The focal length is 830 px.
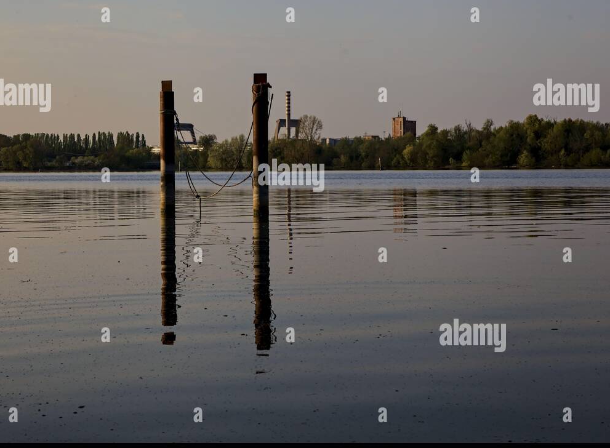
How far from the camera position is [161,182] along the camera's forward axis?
34.3 meters

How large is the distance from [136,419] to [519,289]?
9.07 m

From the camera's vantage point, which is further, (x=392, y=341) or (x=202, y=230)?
(x=202, y=230)

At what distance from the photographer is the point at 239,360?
940 cm

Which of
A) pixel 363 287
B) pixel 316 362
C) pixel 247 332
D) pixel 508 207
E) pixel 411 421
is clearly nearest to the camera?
pixel 411 421

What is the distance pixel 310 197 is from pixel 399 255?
128 ft

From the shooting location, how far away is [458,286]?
49.5ft

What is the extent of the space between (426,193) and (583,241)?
4185cm

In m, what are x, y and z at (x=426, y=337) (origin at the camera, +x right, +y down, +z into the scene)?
(1.55, 1.45, 10.68)

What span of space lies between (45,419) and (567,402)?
4716 mm

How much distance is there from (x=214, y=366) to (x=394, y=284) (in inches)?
274

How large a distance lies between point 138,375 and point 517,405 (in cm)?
386

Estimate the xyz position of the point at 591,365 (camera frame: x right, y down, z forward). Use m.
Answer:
(3.11, 1.54, 9.10)

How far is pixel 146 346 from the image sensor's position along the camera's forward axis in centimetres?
1018

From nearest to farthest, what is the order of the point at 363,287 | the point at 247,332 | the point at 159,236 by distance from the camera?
the point at 247,332 → the point at 363,287 → the point at 159,236

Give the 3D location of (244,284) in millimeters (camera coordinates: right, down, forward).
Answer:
(-1126, 1119, 15515)

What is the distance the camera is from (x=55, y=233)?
27.3 meters

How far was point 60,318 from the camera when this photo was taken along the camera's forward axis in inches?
482

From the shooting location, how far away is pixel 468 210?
1565 inches

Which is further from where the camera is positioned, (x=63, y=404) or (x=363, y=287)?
(x=363, y=287)

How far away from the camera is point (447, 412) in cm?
743

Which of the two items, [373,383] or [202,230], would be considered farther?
[202,230]

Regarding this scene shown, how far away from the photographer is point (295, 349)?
9921 millimetres
